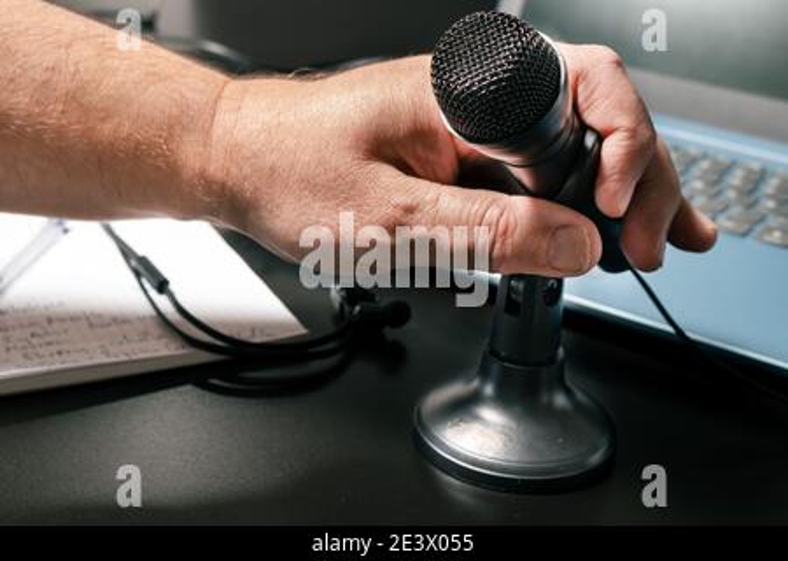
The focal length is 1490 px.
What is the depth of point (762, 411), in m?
0.595
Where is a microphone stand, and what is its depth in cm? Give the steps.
Pixel: (524, 384)
Opposite edges: (496, 486), (594, 135)
Apparent span = √((594 - 496)² + (486 - 135)²) = 364 px
Real span ≈ 13.4 cm
Distance from the camera = focal length × real span / apparent span = 1490 × 13.4 / 364 = 54.9 cm
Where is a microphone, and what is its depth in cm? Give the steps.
Pixel: (526, 318)
Opposite edges: (512, 16), (526, 489)
Apparent span = √((526 - 512)² + (489 - 16)²) = 473 px
Real span ≈ 17.0 cm
Distance from the camera = focal length × real span / apparent span = 1490 × 17.0 / 473 = 53.6 cm
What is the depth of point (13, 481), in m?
0.523
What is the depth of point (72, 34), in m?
0.614
